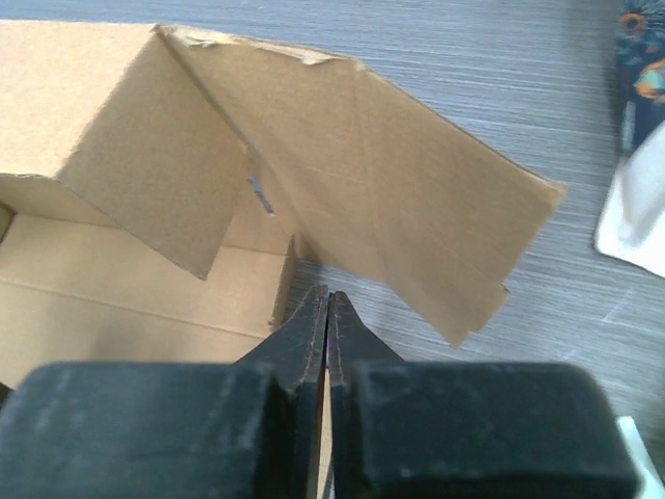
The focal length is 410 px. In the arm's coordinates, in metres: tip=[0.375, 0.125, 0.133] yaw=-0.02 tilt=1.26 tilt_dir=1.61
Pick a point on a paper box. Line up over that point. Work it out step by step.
Paper box: at (111, 194)
Spot straight below the gripper: (362, 346)
Offset right in the picture ≈ -0.050 m
Offset up in the picture ≈ 0.016 m
Picture right, in the arm's axes = (cos(yaw), sin(yaw)) = (cos(-0.02), sin(-0.02)) = (1.000, -0.020)
Picture up, in the arm's axes = (-sin(yaw), cos(yaw)) = (0.020, 1.000)
Move = offset right · picture right + offset up · picture up = -0.050 · (1.000, -0.020) + 0.016 · (0.020, 1.000) = (-0.050, 0.017) m
New position = tip + move = (0.375, 0.125) + (-0.050, 0.017) = (0.325, 0.142) m
Length of the move = √((-0.050)² + 0.017²) = 0.053 m
Already lined up (within 0.02 m)? 0.053 ≥ 0.02, so no
